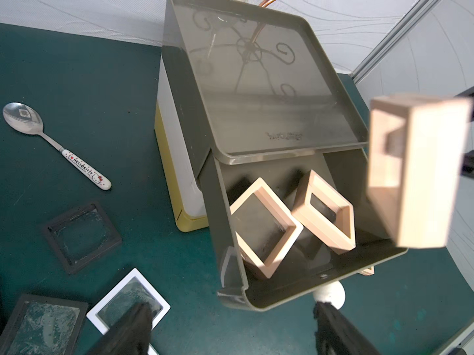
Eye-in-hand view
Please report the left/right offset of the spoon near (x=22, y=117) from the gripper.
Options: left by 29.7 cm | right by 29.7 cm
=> left by 29.7 cm
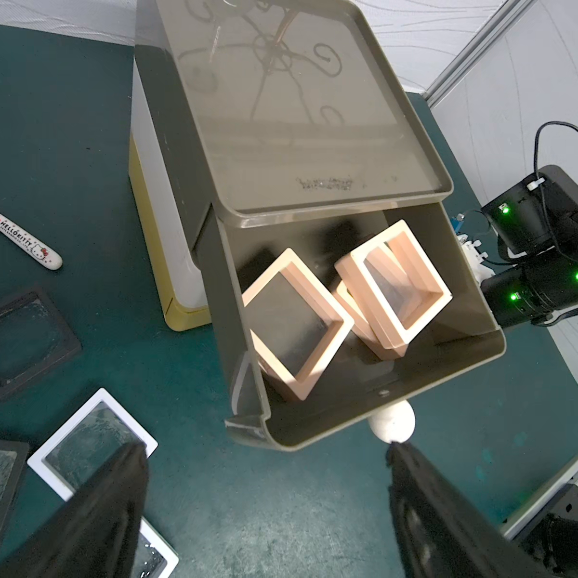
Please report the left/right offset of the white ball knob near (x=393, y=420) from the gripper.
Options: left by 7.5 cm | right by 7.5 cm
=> right by 7.5 cm
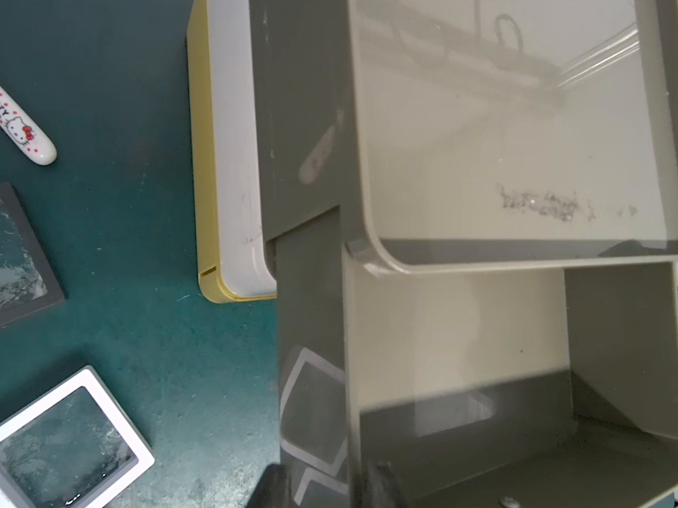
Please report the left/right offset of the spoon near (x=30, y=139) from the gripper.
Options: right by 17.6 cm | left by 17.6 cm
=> left by 17.6 cm
